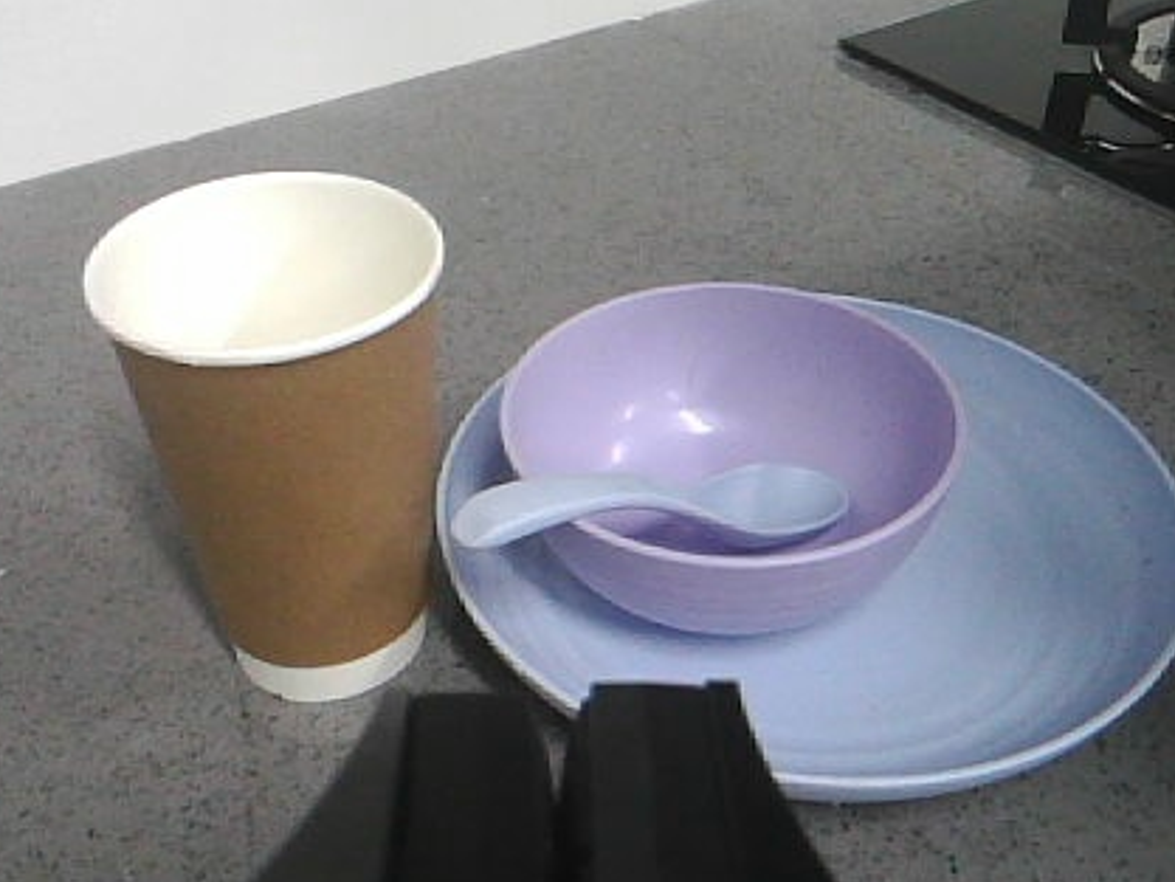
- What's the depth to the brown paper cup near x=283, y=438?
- 335mm.
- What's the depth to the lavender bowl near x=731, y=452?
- 472mm.
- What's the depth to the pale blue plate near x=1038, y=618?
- 416mm.
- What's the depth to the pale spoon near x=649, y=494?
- 389mm.
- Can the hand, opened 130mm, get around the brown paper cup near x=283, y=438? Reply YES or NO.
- YES.
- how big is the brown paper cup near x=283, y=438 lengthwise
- 148mm.
